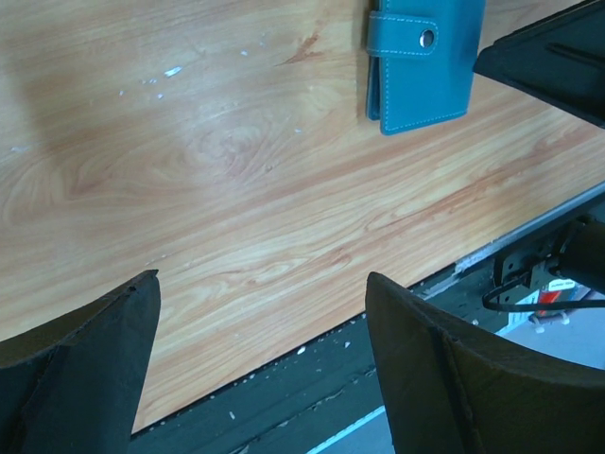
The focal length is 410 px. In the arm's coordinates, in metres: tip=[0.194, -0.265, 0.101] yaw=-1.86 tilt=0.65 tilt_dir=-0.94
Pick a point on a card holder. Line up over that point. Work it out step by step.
Card holder: at (423, 32)
Spot straight below the gripper: (191, 202)
Offset right in the image ≈ 0.131 m
Offset up in the image ≈ 0.090 m
Image right, in the arm's axes = (cos(yaw), sin(yaw)) = (cos(-1.86), sin(-1.86)) = (-0.285, -0.958)
Image up, in the arm's axes = (-sin(yaw), cos(yaw)) = (0.958, -0.285)
Move = offset right × image right + offset up × image up = 0.131 × (-0.285, -0.958) + 0.090 × (0.958, -0.285) = (0.049, -0.151) m
Target = tip + move = (0.194, -0.265) + (0.049, -0.151) = (0.243, -0.416) m
Length of the move = √(0.049² + (-0.151)²) = 0.159 m
Lined up to begin with (within 0.02 m)? 0.159 ≥ 0.02, so no
